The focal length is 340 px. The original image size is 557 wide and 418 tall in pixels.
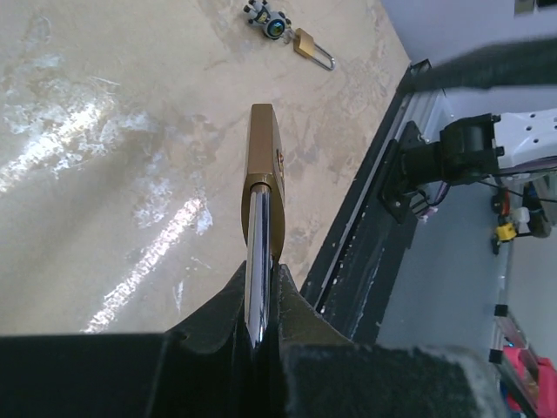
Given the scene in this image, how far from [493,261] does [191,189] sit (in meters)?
0.785

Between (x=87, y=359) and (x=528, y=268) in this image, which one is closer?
(x=87, y=359)

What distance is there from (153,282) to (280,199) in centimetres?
19.3

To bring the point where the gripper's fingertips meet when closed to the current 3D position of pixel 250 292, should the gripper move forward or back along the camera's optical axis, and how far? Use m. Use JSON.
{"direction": "back", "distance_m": 0.055}

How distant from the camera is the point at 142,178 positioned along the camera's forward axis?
0.280 metres

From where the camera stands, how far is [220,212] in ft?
1.075

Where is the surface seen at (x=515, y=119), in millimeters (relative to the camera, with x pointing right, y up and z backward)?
(300, 119, -435)

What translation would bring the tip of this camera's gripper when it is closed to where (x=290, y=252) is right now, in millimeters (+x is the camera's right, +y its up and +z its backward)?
(15, -21, -234)

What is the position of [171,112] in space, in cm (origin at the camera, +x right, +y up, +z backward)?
(-10.2, 8.9, -30.5)

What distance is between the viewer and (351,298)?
43.7 centimetres

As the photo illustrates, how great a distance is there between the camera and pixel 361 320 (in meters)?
0.442

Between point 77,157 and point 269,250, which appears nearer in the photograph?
point 269,250

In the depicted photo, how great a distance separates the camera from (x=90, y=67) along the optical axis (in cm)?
26.4

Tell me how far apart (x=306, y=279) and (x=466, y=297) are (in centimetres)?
44.5

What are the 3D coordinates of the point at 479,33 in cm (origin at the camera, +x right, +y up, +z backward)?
(36.8, 33.6, -63.3)

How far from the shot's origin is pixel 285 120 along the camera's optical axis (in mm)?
405

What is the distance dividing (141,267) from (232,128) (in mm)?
165

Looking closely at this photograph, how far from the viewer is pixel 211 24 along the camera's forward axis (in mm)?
348

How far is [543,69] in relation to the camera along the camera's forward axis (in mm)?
141

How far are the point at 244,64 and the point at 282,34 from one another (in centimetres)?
7.3

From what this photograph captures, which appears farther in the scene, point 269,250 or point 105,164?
point 105,164

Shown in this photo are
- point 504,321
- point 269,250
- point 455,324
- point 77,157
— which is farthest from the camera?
point 504,321

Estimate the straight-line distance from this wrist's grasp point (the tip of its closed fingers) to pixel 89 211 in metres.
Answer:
0.172

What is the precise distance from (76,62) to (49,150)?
0.074 meters

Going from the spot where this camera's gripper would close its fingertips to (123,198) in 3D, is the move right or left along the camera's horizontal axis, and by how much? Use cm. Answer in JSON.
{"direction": "left", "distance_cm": 12.0}

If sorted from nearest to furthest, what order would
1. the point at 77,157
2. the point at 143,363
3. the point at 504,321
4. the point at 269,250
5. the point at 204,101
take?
1. the point at 143,363
2. the point at 269,250
3. the point at 77,157
4. the point at 204,101
5. the point at 504,321

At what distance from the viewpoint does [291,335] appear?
0.073 m
